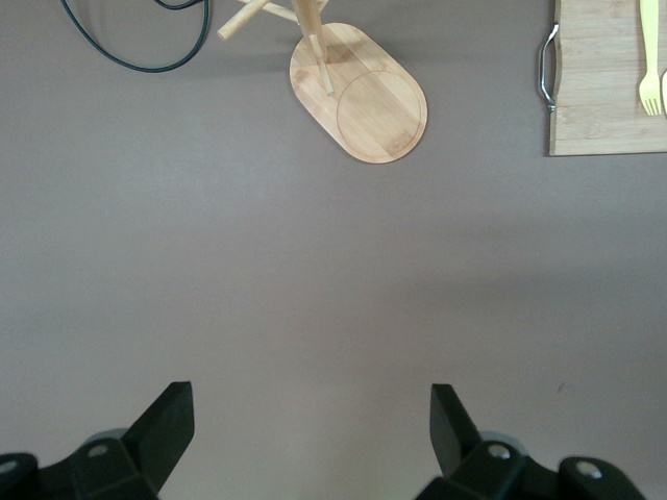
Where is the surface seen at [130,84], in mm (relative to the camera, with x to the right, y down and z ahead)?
(-305, -252, 594)

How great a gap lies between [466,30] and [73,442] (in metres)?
0.906

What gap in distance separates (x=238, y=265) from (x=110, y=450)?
53.1cm

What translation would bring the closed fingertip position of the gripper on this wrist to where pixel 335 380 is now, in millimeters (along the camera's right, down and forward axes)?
(8, 140, 484)

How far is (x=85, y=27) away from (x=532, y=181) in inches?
27.17

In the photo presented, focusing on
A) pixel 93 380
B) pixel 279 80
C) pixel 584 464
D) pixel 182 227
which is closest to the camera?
pixel 584 464

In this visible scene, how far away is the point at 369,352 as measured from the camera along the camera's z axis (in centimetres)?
63.9

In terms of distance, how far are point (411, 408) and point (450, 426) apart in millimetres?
572

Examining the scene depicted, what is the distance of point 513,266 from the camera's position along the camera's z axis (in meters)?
0.609

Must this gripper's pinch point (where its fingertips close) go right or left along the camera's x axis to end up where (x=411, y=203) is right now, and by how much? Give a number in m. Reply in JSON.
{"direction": "right", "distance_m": 0.121}

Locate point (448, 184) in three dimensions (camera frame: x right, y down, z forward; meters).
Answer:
(0.165, -0.103, 0.595)

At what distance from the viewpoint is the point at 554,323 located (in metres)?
0.619

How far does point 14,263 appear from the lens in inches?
25.26

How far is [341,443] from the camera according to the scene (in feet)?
2.179

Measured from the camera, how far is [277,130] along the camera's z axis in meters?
0.594

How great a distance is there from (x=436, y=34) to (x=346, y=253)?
1.106 ft

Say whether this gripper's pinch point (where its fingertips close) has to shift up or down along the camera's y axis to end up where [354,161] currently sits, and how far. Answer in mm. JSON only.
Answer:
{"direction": "up", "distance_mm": 199}

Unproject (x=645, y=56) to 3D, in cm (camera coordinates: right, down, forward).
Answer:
(41.6, -26.7, 54.1)

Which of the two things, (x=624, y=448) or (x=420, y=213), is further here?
(x=624, y=448)

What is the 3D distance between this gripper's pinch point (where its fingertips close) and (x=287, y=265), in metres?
0.466

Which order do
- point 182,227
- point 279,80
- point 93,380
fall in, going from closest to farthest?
point 279,80, point 182,227, point 93,380

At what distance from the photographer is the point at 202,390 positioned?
0.661 meters

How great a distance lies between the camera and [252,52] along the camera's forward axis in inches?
22.83

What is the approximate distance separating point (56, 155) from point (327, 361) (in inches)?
20.74

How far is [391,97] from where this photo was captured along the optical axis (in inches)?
22.43

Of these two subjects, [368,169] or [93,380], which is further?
[93,380]
